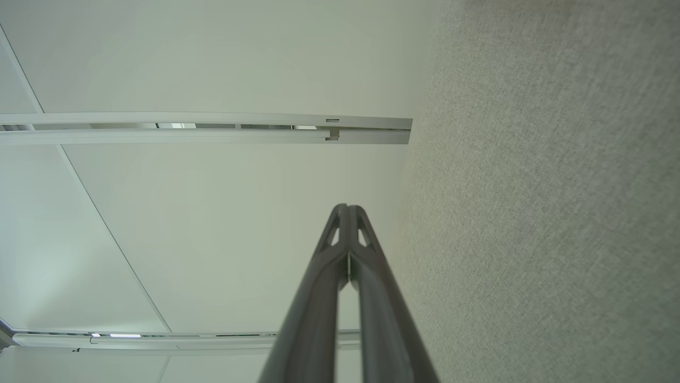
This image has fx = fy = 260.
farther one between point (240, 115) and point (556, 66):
point (240, 115)
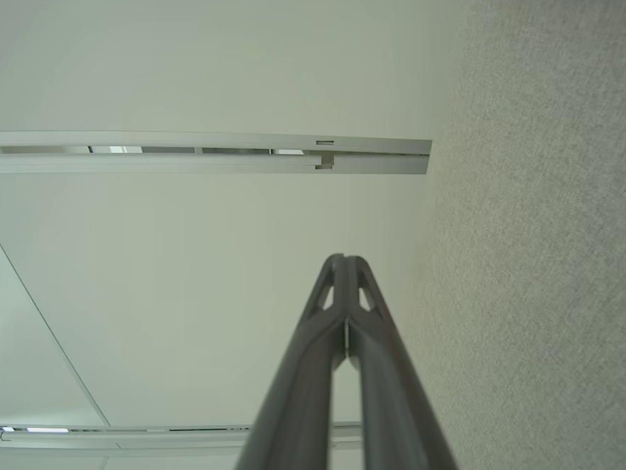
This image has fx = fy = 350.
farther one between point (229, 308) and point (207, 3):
point (229, 308)
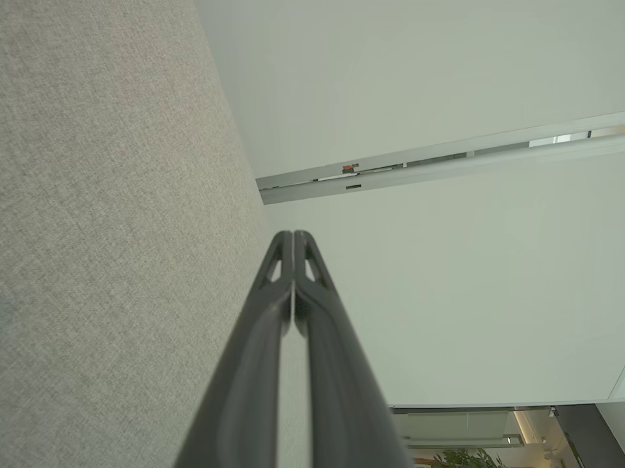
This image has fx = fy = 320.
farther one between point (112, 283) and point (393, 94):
point (393, 94)
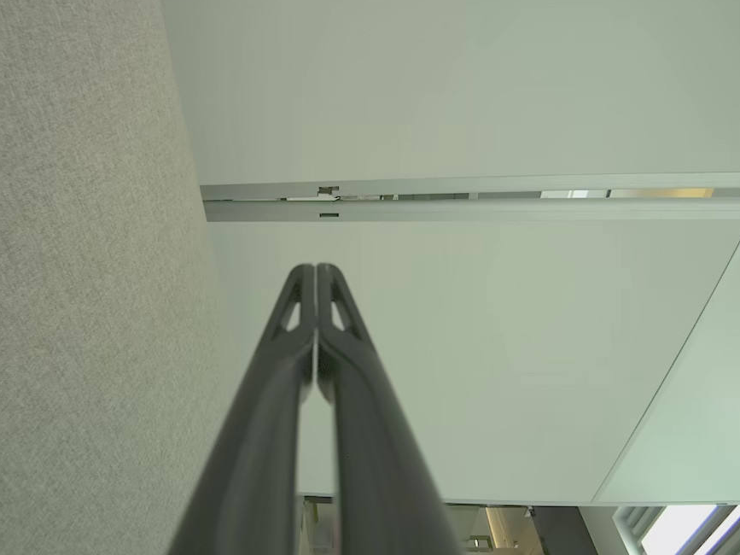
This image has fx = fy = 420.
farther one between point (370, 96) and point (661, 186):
point (661, 186)
